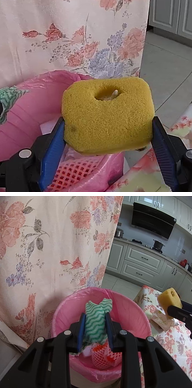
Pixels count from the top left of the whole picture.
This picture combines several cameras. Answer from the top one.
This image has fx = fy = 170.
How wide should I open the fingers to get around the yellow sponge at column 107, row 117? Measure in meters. Maybe 0.061 m.
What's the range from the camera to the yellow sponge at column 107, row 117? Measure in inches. Approximately 4.4 in.
